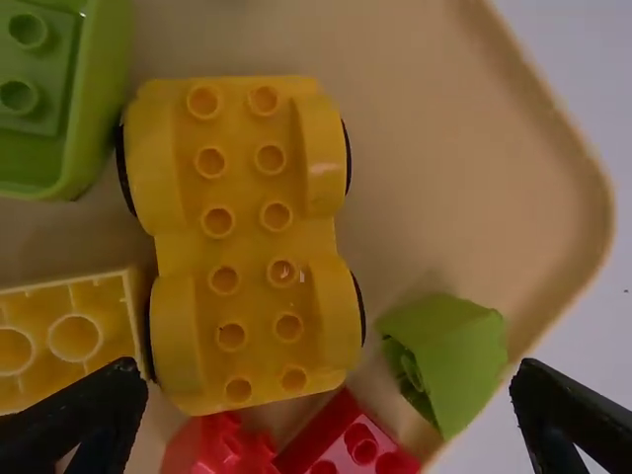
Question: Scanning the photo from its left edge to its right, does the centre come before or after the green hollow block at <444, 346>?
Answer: Before

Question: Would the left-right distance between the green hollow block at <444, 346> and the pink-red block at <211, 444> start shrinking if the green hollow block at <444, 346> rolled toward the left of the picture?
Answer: Yes

